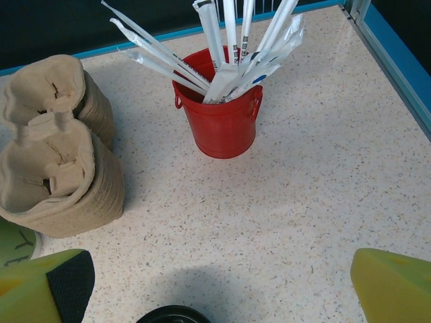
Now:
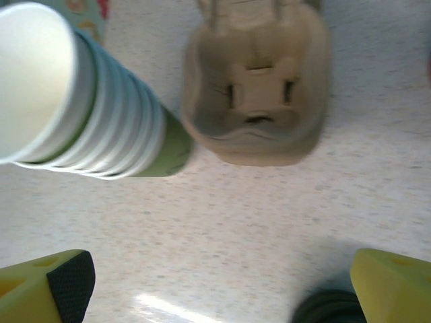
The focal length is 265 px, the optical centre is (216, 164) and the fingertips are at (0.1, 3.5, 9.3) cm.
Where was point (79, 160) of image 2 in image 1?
out of view
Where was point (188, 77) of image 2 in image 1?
[1, 178]
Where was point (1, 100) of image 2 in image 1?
out of view
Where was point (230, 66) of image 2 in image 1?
[46, 167]
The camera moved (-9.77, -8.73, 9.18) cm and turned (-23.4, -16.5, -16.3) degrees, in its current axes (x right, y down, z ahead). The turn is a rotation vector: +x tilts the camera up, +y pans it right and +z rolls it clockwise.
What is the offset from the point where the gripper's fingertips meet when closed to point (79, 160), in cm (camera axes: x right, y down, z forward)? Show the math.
Match in image 1: out of view, so can't triangulate
Depth by eye ≈ 15.3 cm
Right of the camera = (x − centre x) × depth ÷ focal length = (79 − 216) × 15.3 ÷ 265 = -7.9 cm
Down from the camera = (y − centre y) × depth ÷ focal length = (160 − 164) × 15.3 ÷ 265 = -0.2 cm
From the fingertips = (right, down, depth) − fingertips = (-7.9, -0.2, 15.3) − (0.1, 3.5, 9.3) = (-8.0, -3.7, 6.0) cm
Would the fingertips close on that exact spot? no
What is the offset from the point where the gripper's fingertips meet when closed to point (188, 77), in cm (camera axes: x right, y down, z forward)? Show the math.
Match in image 1: (1, 178)
Lens distortion: small
Without the rotation = (1, 178) rotated by (23.4, 16.5, 16.3) degrees = (110, 25)
Disparity in x = 110 − 188 = -78 px
Pixels from centre = 110 − 216 = -106 px
Depth = (focal length × move right − pixels from centre × move ahead) ÷ disparity = (265 × (-9.77) − (-106) × 9.18) ÷ (-78) = (-2589.05 − (-973.08)) ÷ (-78) = -1615.97 ÷ (-78) = 20.7 cm
Right of the camera = (x − centre x) × depth ÷ focal length = (188 − 216) × 20.7 ÷ 265 = -2.2 cm
Down from the camera = (y − centre y) × depth ÷ focal length = (77 − 164) × 20.7 ÷ 265 = -6.8 cm
From the fingertips = (right, down, depth) − fingertips = (-2.2, -6.8, 20.7) − (0.1, 3.5, 9.3) = (-2.3, -10.3, 11.4) cm
Would the fingertips close on that exact spot? no
